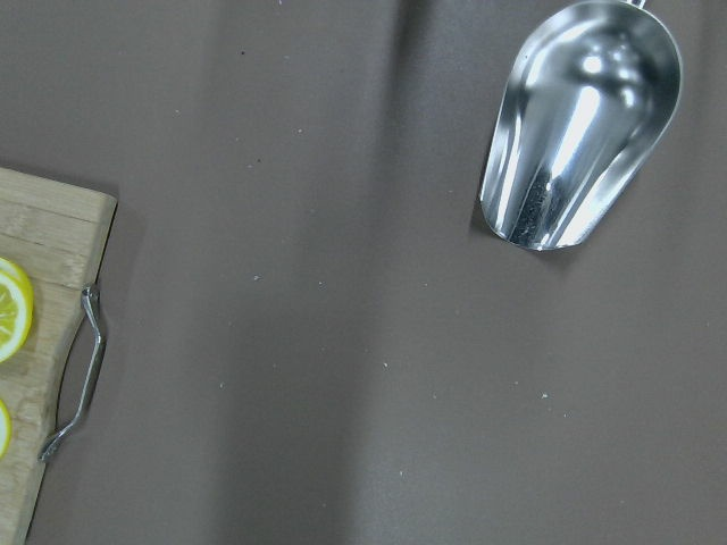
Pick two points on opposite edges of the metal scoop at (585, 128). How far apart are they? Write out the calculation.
Actual span ≈ 9.6 cm
Edge pixels: (509, 77), (641, 165)
Span in the image = √((641 - 509)² + (165 - 77)²) = 159 px
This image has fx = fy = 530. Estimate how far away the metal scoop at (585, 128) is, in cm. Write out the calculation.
Depth = focal length · actual span / span in the image = 530 · 9.6 / 159 = 32.0 cm
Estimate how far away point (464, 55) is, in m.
0.355
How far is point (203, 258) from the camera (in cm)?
35.5
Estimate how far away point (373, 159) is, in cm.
35.4
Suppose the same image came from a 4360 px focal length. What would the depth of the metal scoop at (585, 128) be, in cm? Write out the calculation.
Depth = focal length · actual span / span in the image = 4360 · 9.6 / 159 = 263.2 cm
